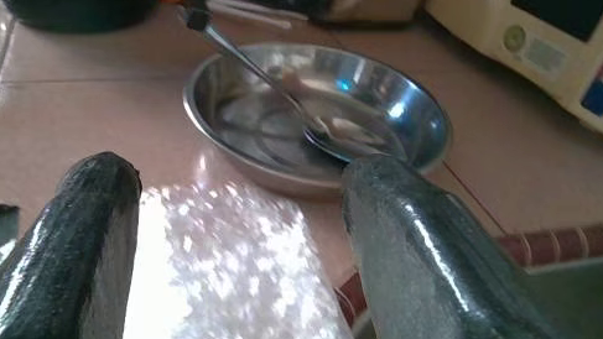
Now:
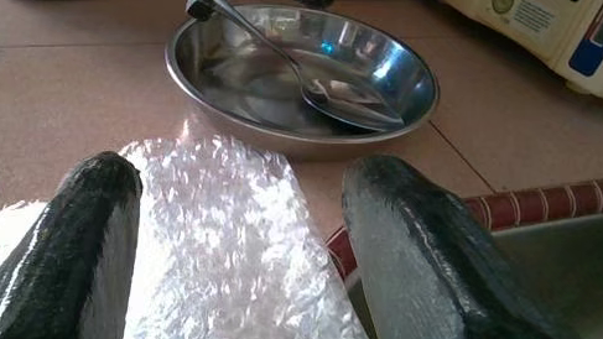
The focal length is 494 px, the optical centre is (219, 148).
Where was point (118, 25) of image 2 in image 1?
[137, 60]
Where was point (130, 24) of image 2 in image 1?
[149, 58]
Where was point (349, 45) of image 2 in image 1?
[365, 83]
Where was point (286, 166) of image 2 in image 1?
[298, 213]
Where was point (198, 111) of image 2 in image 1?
[213, 155]
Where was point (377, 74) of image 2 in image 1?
[391, 114]
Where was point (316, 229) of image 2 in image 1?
[326, 278]
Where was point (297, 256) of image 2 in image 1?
[308, 306]
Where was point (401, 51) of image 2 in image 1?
[413, 88]
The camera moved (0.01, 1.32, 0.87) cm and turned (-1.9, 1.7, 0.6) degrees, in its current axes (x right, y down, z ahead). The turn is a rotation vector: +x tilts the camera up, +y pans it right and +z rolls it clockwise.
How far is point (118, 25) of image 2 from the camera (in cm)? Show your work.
In image 1: (137, 60)
Lens distortion: small
With the camera's turn undone = (137, 60) rotated by (1.9, -1.7, -0.6) degrees = (120, 43)
Parallax in y = 43 - 25 = 18 px
Pixels from centre = 43 - 148 = -105 px
Depth = (focal length · move down - pixels from centre · move ahead) / parallax = (494 · 1.32 - (-105) · 0.87) / 18 = (652.08 - (-91.35)) / 18 = 743.43 / 18 = 41.3 cm
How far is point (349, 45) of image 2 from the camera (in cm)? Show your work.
In image 1: (365, 83)
Lens distortion: small
With the camera's turn undone = (365, 83) rotated by (1.9, -1.7, -0.6) degrees = (349, 65)
Parallax in y = 65 - 45 = 20 px
Pixels from centre = 65 - 148 = -83 px
Depth = (focal length · move down - pixels from centre · move ahead) / parallax = (494 · 1.32 - (-83) · 0.87) / 20 = (652.08 - (-72.21)) / 20 = 724.29 / 20 = 36.2 cm
